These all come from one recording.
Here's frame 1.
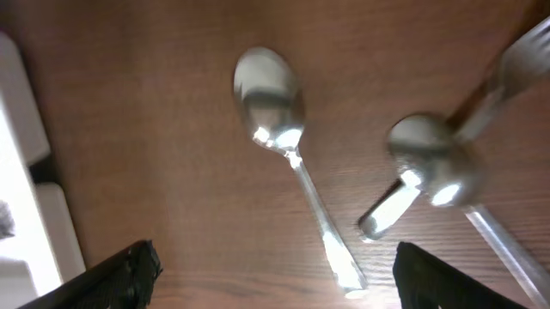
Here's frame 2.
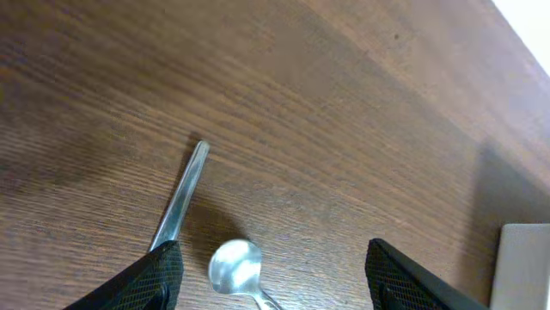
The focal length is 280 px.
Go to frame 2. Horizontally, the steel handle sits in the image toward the left.
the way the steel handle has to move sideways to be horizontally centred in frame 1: left.
